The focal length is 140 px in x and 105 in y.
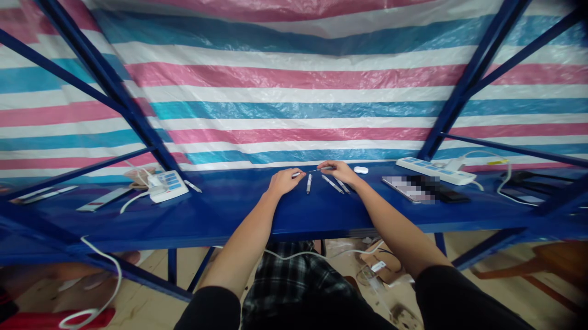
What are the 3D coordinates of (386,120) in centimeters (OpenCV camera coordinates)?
(39.1, -25.3, 60.5)

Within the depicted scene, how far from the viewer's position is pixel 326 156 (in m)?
0.698

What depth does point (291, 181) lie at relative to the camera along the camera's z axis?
444 millimetres

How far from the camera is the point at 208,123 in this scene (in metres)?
0.556

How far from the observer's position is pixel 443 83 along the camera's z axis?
0.492 meters

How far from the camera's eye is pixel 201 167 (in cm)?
68.8

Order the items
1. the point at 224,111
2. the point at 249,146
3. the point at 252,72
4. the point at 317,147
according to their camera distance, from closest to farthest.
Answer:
the point at 252,72, the point at 224,111, the point at 249,146, the point at 317,147

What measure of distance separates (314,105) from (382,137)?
0.365 metres

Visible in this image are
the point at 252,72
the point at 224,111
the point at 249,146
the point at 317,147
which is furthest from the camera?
the point at 317,147

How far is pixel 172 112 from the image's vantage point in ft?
1.759

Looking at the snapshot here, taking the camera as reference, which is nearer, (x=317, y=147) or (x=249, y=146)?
(x=249, y=146)

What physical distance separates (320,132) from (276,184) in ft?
1.222

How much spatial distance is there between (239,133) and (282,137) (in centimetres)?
17.8

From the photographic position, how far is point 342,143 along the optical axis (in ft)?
2.194

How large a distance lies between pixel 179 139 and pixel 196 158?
4.76 inches

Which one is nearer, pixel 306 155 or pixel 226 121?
pixel 226 121

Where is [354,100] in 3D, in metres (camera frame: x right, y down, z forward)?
(0.241, -0.341, 0.567)

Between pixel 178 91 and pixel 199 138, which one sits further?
pixel 199 138

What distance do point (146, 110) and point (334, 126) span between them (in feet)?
2.255

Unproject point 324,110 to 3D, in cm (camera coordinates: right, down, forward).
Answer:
(12.4, -29.1, 57.6)

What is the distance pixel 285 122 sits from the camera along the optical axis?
23.25 inches

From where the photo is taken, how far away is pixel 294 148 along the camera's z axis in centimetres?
66.2

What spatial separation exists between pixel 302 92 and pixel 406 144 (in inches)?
21.46
